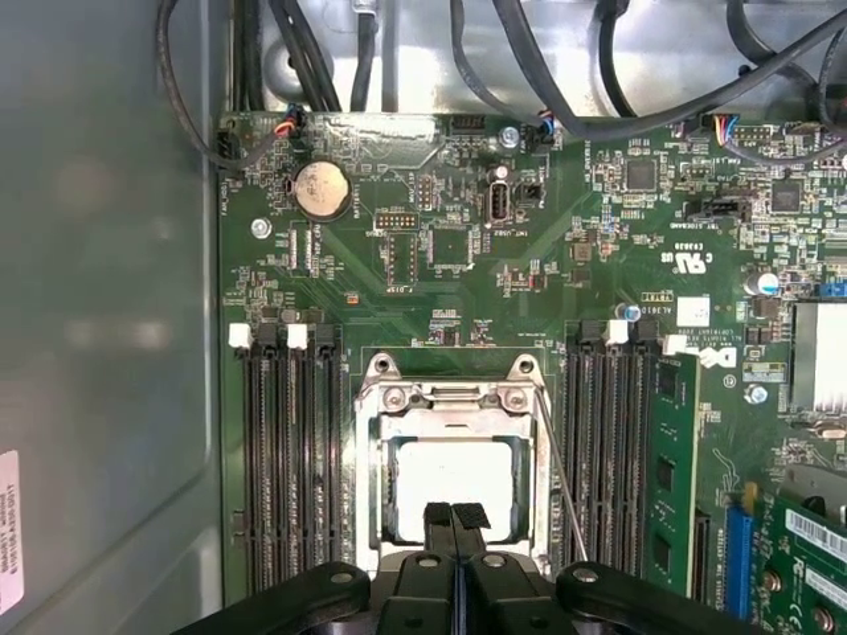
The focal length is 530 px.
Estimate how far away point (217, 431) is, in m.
0.204
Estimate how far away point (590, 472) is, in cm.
20.7
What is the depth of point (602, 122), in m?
0.202
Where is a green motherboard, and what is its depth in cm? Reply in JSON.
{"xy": [447, 245], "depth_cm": 20.4}
